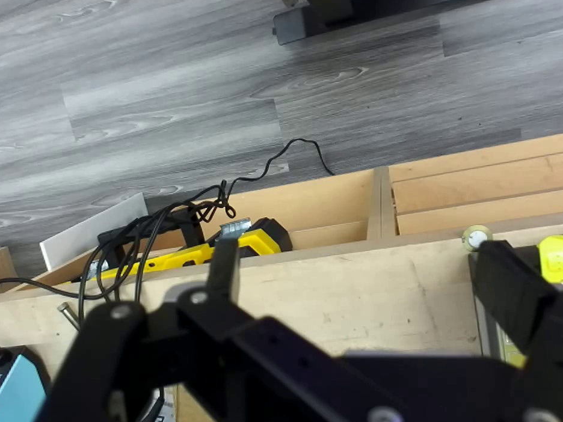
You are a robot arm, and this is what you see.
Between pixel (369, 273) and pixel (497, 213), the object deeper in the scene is pixel (497, 213).
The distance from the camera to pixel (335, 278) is 0.447 metres.
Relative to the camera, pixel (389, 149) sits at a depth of 1.296 metres.
